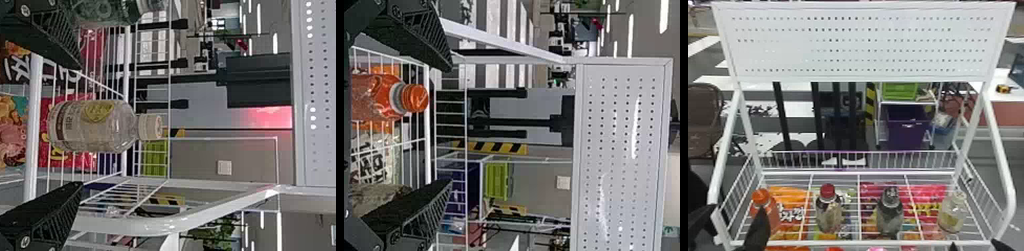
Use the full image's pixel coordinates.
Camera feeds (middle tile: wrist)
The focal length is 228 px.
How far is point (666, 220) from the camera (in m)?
2.04
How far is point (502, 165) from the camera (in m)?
1.94
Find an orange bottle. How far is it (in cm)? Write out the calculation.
Position in the image: (382, 97)
Opposite edges: (390, 74), (390, 120)
Size in pixels = 120 − 74 = 46 px
True size ≈ 6.0 cm
Distance from the camera = focal length × true size ÷ size in pixels = 228 × 6.0 ÷ 46 = 29.7 cm
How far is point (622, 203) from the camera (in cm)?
48.1
